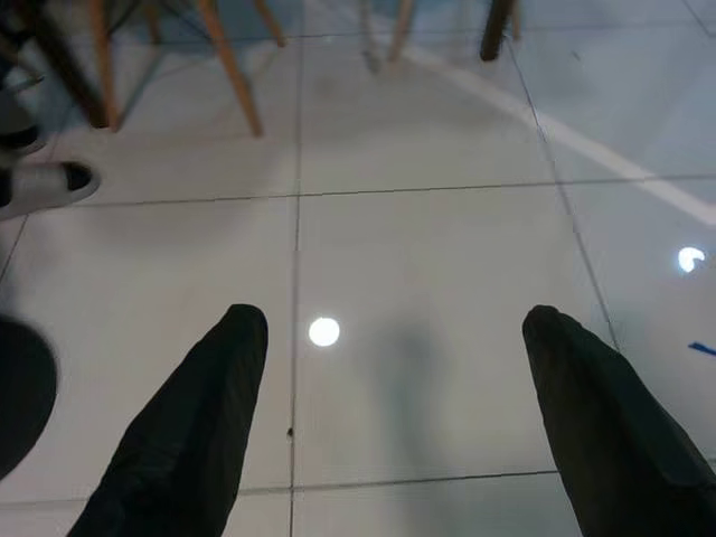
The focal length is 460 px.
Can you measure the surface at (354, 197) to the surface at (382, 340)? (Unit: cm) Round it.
31
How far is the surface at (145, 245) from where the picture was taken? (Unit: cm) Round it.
88
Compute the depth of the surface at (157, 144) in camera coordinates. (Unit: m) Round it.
1.01
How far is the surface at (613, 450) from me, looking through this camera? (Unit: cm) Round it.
7
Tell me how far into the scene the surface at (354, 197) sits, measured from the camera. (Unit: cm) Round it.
93
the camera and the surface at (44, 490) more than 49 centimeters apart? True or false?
true
